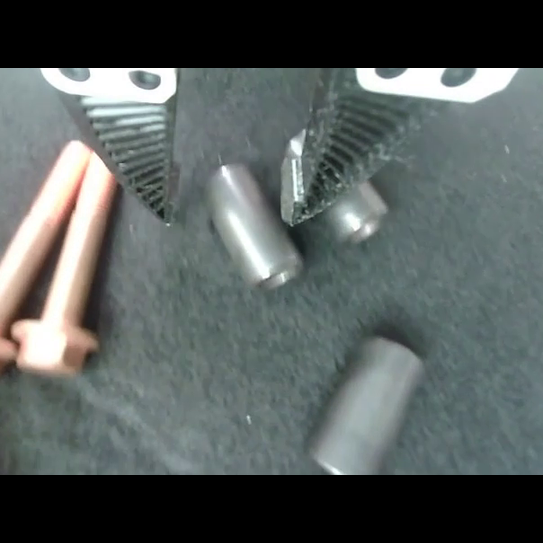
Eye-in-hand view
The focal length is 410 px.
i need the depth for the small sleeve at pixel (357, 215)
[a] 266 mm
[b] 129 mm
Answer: [b] 129 mm
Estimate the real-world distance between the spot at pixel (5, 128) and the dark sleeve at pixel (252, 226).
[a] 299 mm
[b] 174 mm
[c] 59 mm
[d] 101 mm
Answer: [d] 101 mm
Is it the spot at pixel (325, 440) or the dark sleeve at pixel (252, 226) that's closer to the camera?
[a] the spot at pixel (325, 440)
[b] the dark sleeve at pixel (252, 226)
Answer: [a] the spot at pixel (325, 440)
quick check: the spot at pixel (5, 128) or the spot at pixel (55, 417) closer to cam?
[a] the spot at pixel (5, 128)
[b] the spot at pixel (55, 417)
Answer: [b] the spot at pixel (55, 417)
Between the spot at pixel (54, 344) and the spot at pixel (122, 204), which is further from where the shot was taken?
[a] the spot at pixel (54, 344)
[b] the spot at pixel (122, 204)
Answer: [b] the spot at pixel (122, 204)
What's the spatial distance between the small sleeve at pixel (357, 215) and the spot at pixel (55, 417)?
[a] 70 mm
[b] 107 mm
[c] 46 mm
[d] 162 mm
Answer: [b] 107 mm
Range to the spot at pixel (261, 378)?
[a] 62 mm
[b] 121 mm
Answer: [b] 121 mm
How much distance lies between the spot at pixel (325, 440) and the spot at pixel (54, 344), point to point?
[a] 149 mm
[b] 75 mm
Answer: [b] 75 mm
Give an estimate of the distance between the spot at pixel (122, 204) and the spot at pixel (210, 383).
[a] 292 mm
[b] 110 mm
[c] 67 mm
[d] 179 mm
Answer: [c] 67 mm
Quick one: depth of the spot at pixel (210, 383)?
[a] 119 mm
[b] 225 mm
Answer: [a] 119 mm
